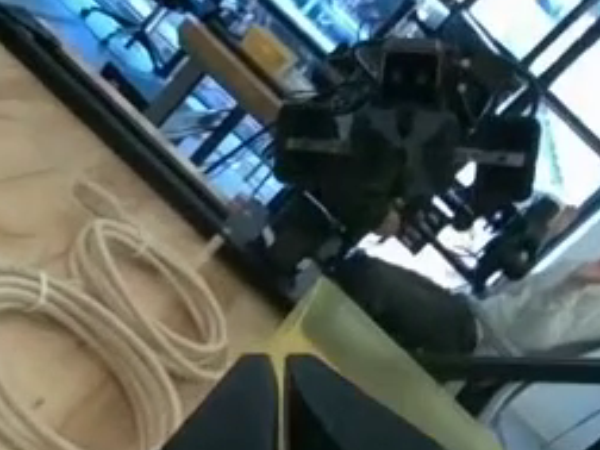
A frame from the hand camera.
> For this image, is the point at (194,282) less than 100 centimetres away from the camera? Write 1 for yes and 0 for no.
1
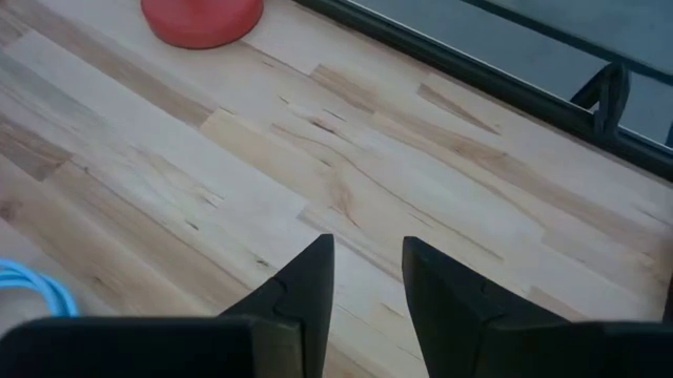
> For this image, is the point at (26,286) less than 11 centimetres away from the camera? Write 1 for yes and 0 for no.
0
